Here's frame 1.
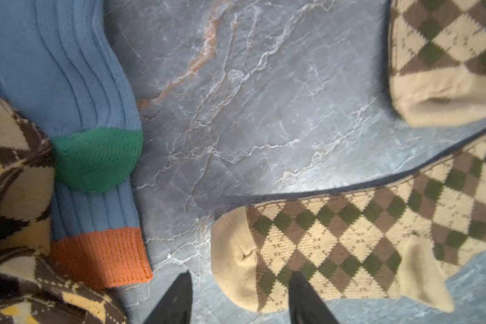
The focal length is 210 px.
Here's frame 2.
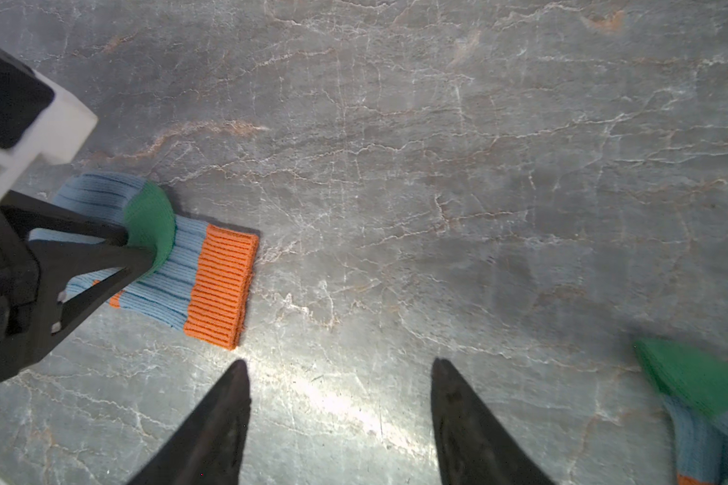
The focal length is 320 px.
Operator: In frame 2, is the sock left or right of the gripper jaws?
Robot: right
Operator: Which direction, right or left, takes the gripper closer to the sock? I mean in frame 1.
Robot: right
